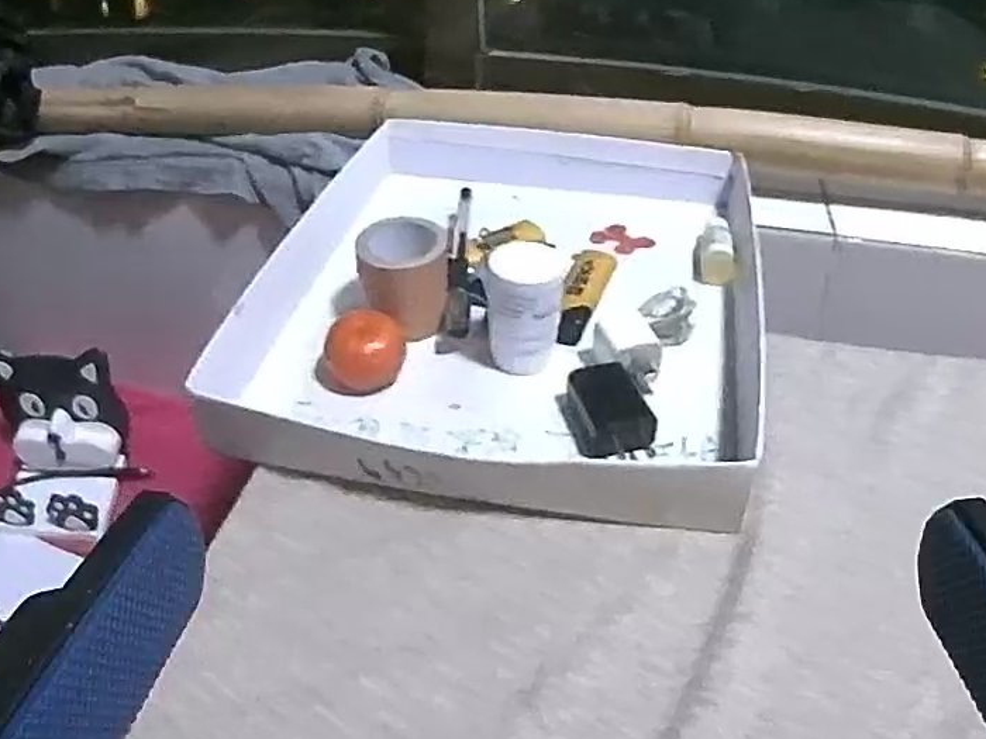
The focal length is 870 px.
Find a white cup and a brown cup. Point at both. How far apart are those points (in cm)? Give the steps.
White cup: at (527, 273), depth ~ 41.2 cm
Brown cup: at (402, 255), depth ~ 45.8 cm
Difference in the image plane ~ 6.9 cm
Depth difference = 45.8 - 41.2 = 4.6 cm
Total distance = sqrt(difference in the image plane**2 + depth difference**2) = sqrt(6.9**2 + 4.6**2) = 8.3 cm
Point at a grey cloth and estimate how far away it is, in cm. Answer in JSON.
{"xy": [285, 166], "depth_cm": 61.9}
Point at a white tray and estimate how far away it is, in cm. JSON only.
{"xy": [551, 185], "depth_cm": 60.9}
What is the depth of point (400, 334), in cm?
42.4
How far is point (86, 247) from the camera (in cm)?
68.0
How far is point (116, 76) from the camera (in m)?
0.69
